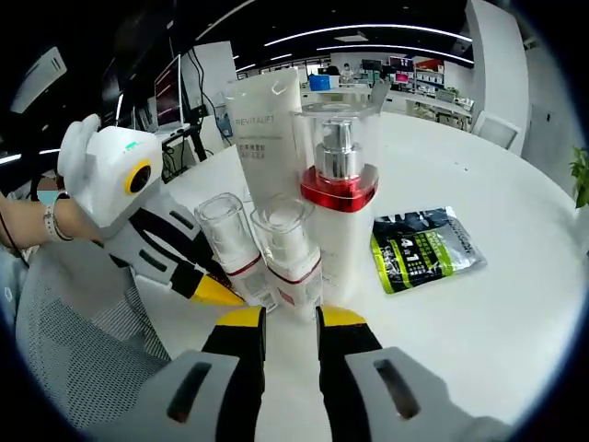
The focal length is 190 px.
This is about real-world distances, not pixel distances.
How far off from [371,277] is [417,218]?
0.121 metres

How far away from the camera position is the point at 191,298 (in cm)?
13.1

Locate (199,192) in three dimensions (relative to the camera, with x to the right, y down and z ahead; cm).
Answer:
(-20.7, -6.0, 39.0)

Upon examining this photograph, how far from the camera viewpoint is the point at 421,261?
7.14 inches

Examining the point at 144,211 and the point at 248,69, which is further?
the point at 248,69

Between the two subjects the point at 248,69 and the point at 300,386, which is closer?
the point at 300,386

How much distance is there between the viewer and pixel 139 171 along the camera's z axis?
0.094 meters

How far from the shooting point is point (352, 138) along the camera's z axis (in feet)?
0.263

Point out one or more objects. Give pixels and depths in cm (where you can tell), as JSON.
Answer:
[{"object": "white counter", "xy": [479, 322]}, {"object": "red-collared pump bottle", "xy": [337, 198], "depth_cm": 9.0}, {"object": "white tube", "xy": [267, 124], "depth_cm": 9.8}]

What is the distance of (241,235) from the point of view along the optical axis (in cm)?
11.5

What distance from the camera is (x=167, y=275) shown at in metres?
0.122

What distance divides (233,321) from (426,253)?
21.3 cm

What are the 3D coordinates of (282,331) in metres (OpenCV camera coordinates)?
(-0.009, 0.102, 0.158)

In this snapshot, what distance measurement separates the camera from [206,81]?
9.770 feet

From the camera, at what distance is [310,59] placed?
13.091 ft

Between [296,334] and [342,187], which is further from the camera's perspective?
[296,334]

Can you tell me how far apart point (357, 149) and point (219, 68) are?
461.7 cm

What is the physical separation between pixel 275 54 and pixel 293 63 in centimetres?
58.1
